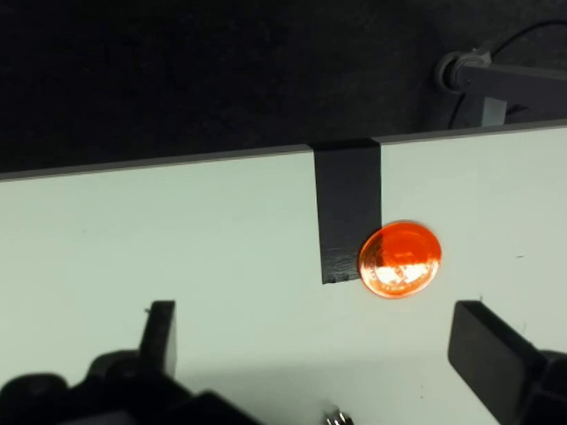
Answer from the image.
(1) After spinning the image half a turn, is the orange disc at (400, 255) on the right-hand side?
Solution: no
(2) Which of the image's two halves, left or right, should you print if you want the orange disc in the print?
Solution: right
